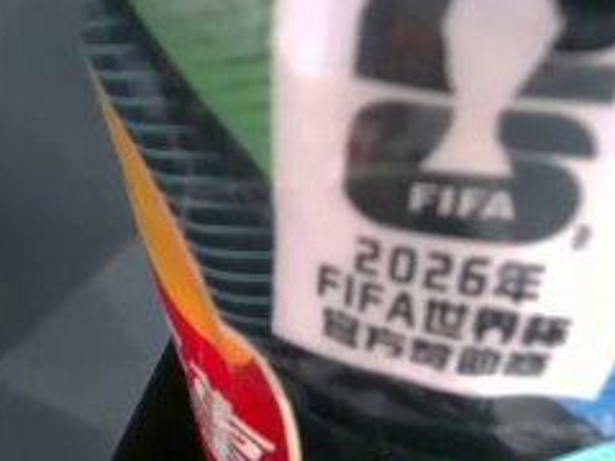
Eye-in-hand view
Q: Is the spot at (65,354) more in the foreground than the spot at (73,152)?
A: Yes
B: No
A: A
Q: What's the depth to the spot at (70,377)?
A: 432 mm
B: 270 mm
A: B
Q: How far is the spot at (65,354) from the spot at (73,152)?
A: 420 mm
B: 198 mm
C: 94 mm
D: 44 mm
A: C
